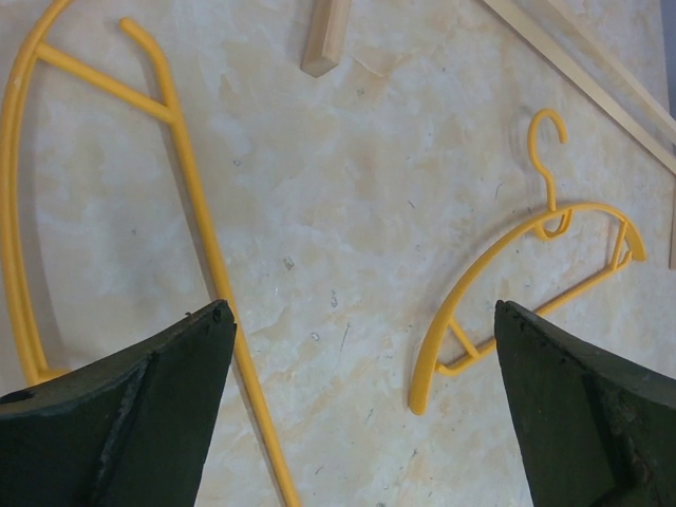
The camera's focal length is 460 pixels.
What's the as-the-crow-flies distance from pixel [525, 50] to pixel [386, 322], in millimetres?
roughly 287 mm
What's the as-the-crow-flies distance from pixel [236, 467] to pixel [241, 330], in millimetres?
roughly 74 mm
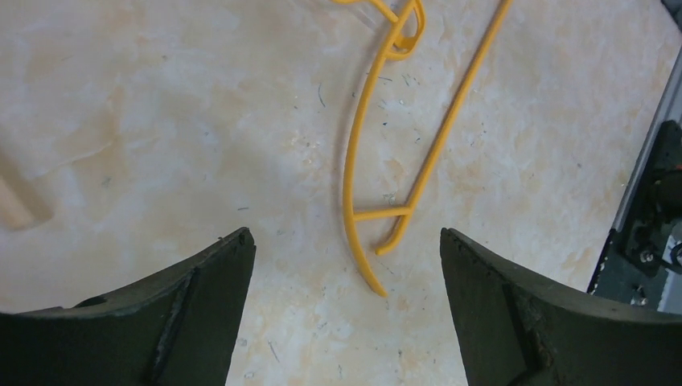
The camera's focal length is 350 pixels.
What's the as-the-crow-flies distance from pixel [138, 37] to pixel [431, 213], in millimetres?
roughly 253 mm
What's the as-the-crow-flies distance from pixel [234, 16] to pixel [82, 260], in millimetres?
roughly 186 mm
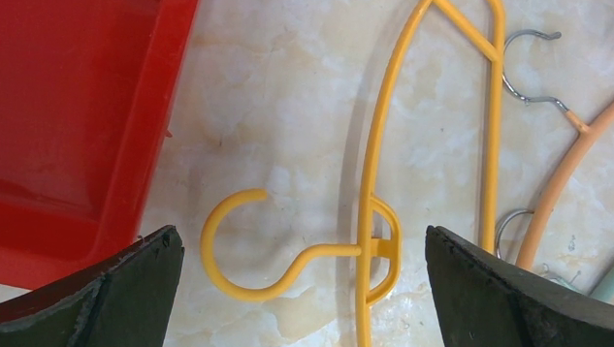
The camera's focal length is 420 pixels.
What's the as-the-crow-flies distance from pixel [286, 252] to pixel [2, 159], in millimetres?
roughly 162 mm
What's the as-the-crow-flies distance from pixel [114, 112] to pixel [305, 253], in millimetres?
roughly 130 mm
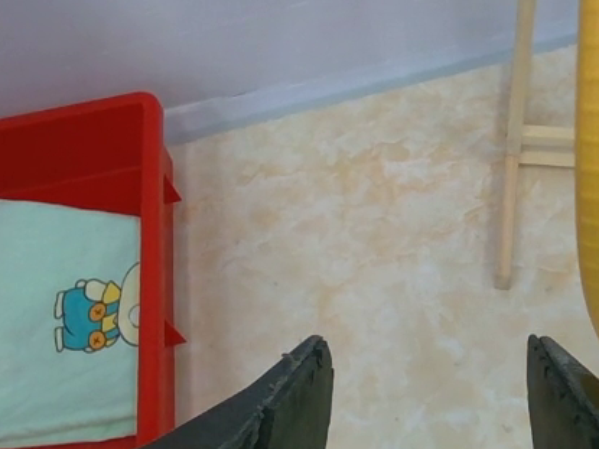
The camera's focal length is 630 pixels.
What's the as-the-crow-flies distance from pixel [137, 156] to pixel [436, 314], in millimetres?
roughly 322 mm
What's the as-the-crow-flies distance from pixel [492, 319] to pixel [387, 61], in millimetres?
roughly 311 mm
